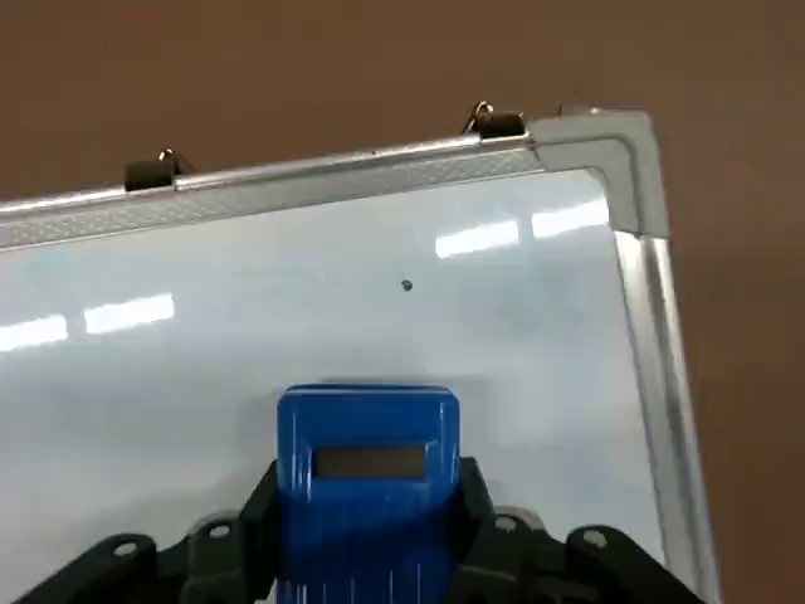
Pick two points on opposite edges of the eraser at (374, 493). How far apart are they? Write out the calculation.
Physical span ≈ 4.6 cm
Edges: (281, 493), (453, 493)
Span in pixels = 453 - 281 = 172 px
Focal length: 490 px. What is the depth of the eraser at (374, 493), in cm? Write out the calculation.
Depth = focal length · physical span / span in pixels = 490 · 4.6 / 172 = 13.1 cm
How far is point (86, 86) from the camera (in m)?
0.175
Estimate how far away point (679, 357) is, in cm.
17.3
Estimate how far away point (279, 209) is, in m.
0.167
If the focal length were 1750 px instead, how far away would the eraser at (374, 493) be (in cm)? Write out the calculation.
Depth = focal length · physical span / span in pixels = 1750 · 4.6 / 172 = 46.8 cm
